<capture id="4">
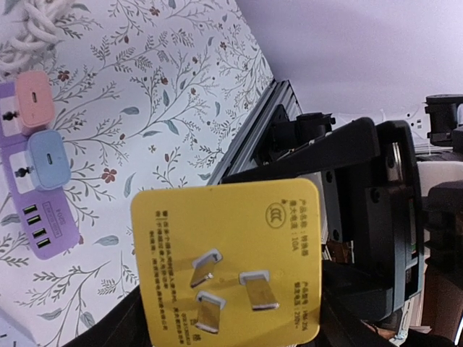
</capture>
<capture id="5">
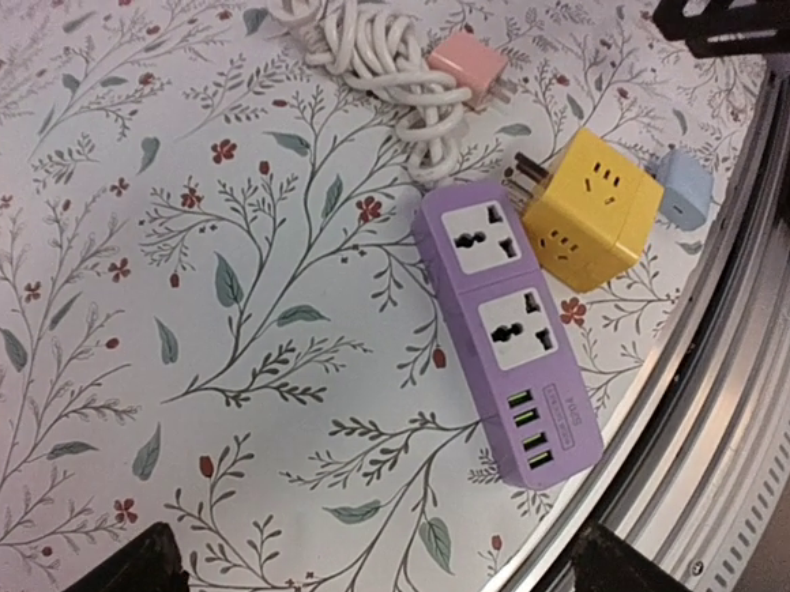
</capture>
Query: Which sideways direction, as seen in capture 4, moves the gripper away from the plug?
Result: right
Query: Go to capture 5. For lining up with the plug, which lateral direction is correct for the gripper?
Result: right
